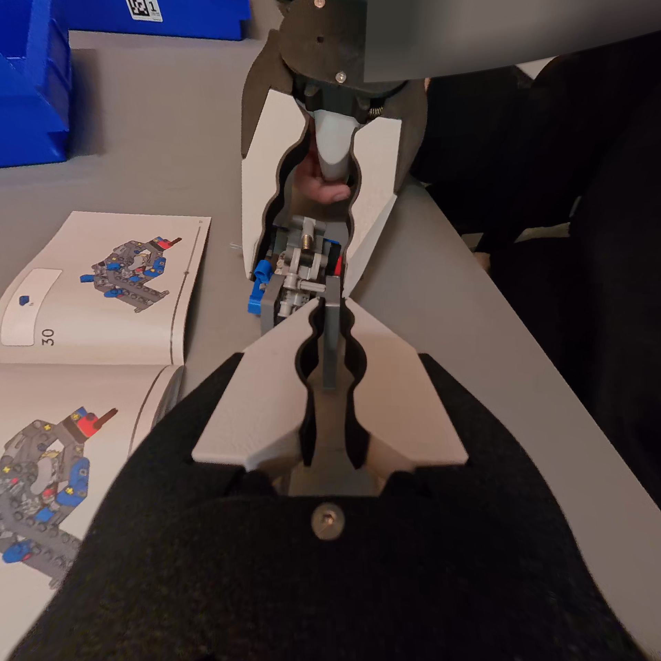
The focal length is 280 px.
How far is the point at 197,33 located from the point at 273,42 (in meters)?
0.451

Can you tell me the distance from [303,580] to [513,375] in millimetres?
210

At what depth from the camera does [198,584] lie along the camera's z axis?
0.140 feet

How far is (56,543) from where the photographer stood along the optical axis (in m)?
0.123

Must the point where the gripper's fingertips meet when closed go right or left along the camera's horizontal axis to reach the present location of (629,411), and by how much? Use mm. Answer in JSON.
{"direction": "right", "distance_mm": 206}

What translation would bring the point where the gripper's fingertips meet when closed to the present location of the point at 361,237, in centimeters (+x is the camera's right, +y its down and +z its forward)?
(1.7, -3.7, -0.1)

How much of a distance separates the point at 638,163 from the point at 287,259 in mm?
250

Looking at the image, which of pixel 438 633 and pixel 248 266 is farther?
pixel 248 266

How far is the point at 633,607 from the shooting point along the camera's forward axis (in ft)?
0.484

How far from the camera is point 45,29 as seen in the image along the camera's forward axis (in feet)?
0.798

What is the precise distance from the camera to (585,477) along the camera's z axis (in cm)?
17.5

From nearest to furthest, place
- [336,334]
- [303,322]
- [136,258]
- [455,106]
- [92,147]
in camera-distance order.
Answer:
[303,322], [336,334], [136,258], [455,106], [92,147]

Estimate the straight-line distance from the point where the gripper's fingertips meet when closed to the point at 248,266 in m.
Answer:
0.052

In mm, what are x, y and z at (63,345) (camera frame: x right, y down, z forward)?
(-160, 9, 166)

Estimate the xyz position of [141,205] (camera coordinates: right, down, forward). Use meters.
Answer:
(-0.160, -0.106, 0.234)

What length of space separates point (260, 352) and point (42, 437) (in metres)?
0.127

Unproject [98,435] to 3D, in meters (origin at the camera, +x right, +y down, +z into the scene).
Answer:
(-0.114, 0.052, 0.136)

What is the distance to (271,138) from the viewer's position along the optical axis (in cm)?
15.2

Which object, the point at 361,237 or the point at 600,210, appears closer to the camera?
the point at 361,237

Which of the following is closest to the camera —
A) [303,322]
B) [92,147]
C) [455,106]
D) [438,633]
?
[438,633]

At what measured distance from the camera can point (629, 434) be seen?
0.625 ft

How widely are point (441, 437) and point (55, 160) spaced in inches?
14.24

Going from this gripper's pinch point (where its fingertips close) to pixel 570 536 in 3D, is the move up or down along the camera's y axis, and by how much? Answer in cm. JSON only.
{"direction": "down", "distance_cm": 5.3}

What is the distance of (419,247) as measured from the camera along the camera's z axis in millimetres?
250

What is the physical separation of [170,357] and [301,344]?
11.8 centimetres

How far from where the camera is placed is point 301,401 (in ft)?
0.258

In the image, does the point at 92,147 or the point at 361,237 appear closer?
the point at 361,237
